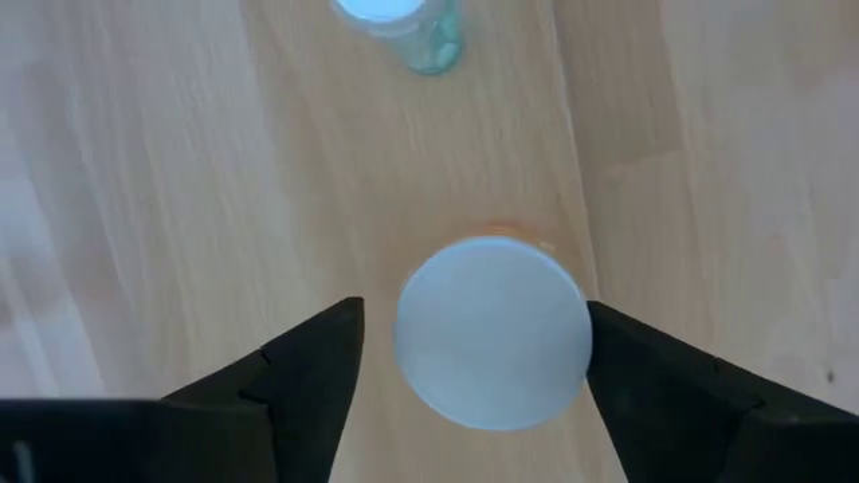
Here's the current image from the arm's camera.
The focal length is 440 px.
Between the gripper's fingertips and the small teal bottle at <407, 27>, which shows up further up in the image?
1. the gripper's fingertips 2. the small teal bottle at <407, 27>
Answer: 2
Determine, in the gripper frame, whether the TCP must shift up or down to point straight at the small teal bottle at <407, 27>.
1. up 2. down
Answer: 1
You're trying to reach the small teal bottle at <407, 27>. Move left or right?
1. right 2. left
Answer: 2
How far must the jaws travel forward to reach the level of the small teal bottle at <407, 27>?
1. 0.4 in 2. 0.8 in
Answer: 2
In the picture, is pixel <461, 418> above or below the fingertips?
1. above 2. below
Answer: 2
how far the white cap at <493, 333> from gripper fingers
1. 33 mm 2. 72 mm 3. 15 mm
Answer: 3
